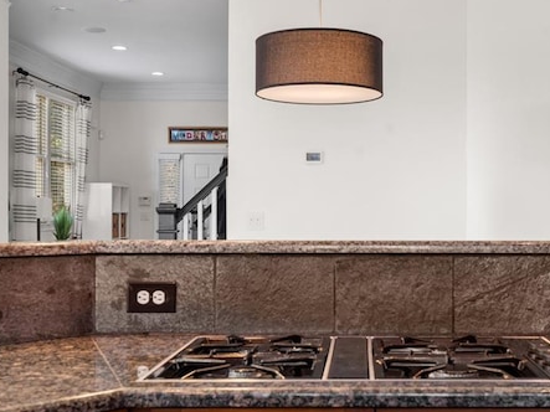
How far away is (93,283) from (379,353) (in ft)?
2.63

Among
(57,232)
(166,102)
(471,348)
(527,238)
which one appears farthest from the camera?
(166,102)

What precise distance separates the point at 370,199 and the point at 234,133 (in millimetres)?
936

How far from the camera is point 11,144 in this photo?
20.6 ft

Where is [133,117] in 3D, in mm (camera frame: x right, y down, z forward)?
(-1829, -1151, 8313)

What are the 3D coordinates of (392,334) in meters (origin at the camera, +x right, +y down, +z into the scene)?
(0.32, 0.35, 1.67)

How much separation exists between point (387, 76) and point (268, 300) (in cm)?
248

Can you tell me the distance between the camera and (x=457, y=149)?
12.5 feet

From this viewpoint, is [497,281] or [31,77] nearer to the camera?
[497,281]

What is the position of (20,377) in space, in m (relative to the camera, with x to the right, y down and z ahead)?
(-0.50, 0.34, 1.26)

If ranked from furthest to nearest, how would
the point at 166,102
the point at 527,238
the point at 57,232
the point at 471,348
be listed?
the point at 166,102, the point at 57,232, the point at 527,238, the point at 471,348

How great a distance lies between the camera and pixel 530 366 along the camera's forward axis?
1299 mm

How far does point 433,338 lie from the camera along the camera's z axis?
1634 millimetres

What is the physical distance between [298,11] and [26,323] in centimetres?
278

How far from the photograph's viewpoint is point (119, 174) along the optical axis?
836 centimetres

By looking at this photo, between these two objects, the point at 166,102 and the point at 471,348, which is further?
the point at 166,102

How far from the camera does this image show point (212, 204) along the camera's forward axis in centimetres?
472

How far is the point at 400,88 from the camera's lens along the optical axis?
3824 mm

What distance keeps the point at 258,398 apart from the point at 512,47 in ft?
9.89

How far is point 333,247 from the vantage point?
66.9 inches

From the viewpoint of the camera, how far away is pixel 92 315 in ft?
5.69

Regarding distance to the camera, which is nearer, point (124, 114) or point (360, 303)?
point (360, 303)

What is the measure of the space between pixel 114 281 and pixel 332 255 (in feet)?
1.96
